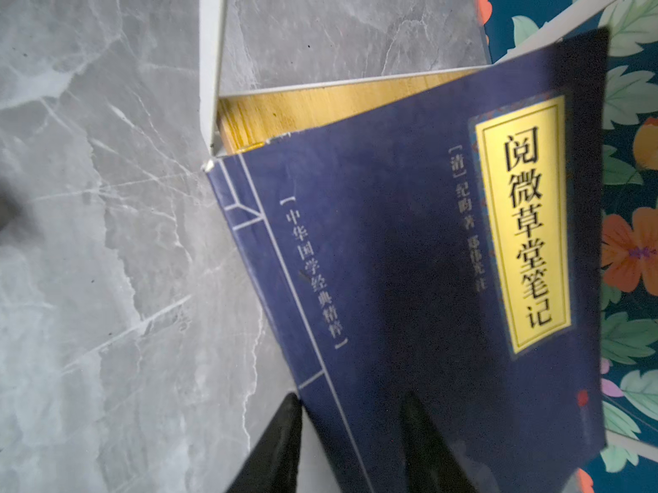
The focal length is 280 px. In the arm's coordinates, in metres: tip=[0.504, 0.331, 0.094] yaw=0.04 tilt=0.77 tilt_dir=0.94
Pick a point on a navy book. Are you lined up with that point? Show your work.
Navy book: at (408, 262)
Where the gripper would land if it went straight down: (345, 406)
Offset right in the image ≈ 0.019 m
Offset up in the image ≈ 0.044 m
Image right, in the arm's axes = (cos(yaw), sin(yaw)) = (cos(0.04), sin(0.04)) = (0.999, 0.040)
Image up, in the arm's axes = (-sin(yaw), cos(yaw)) = (-0.040, 0.999)
Move = offset right · image right + offset up · image up = 0.019 · (0.999, 0.040) + 0.044 · (-0.040, 0.999) = (0.017, 0.045) m
Target = tip + move = (0.504, 0.331) + (0.017, 0.045) = (0.521, 0.376) m
Distance to move = √(0.017² + 0.045²) = 0.048 m
Lined up (within 0.02 m)? 0.048 ≥ 0.02, so no
